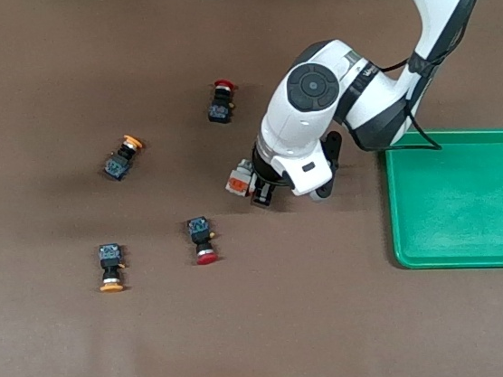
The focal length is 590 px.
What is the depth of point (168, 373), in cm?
98.2
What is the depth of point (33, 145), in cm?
112.9
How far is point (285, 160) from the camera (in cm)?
87.0
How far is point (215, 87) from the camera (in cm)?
115.0
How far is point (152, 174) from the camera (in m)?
1.10
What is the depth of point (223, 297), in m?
1.02
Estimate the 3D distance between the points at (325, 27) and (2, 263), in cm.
76.9
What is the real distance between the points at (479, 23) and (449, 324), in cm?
59.8
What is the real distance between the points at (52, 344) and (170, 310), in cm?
20.7
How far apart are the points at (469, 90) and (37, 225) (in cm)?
85.8
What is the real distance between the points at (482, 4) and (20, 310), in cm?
107.7
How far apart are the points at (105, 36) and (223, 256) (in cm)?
51.2
